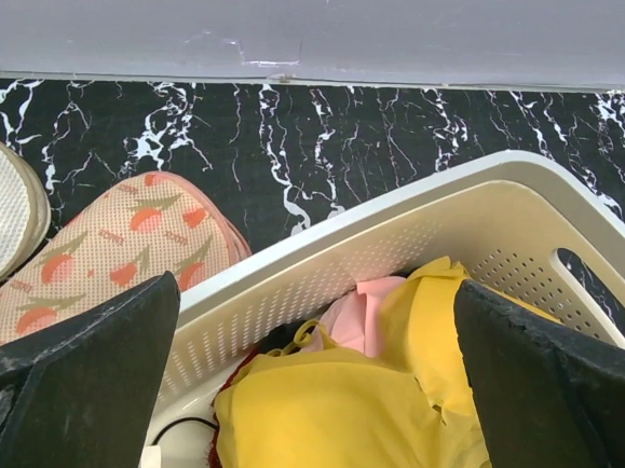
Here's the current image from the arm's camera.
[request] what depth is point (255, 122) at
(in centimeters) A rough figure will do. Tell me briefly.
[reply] 53 centimeters from the camera.
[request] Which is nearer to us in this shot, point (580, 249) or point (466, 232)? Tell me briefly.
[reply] Should be point (580, 249).
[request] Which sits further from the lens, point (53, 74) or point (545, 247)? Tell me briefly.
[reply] Point (53, 74) is farther.
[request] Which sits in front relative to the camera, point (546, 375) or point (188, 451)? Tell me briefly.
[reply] Should be point (546, 375).
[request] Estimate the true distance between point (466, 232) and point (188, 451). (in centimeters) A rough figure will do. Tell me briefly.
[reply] I get 28 centimeters.
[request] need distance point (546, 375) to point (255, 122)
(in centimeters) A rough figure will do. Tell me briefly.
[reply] They're about 48 centimeters apart.
